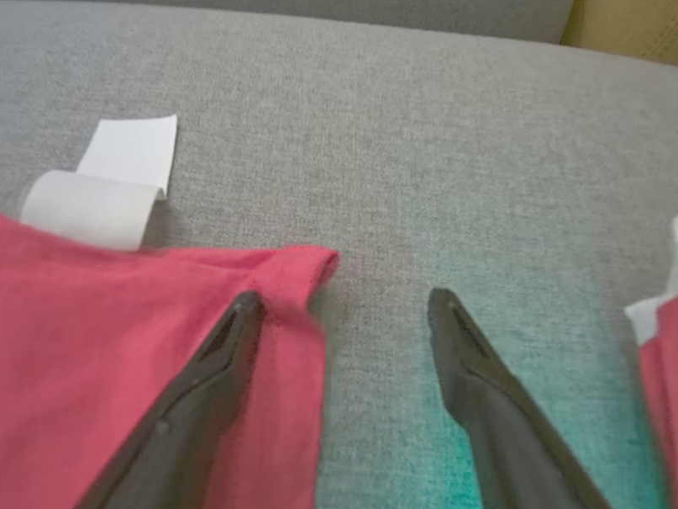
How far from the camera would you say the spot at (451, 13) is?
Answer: approximately 0.302 m
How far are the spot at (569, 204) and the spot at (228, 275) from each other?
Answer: approximately 0.106 m
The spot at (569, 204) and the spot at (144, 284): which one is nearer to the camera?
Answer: the spot at (144, 284)
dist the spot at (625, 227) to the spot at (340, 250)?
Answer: approximately 0.089 m
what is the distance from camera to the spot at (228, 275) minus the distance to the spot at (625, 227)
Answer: approximately -0.021 m
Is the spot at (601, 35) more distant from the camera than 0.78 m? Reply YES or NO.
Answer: NO
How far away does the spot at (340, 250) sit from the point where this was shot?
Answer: approximately 0.117 m
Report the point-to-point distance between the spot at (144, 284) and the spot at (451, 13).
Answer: approximately 0.299 m
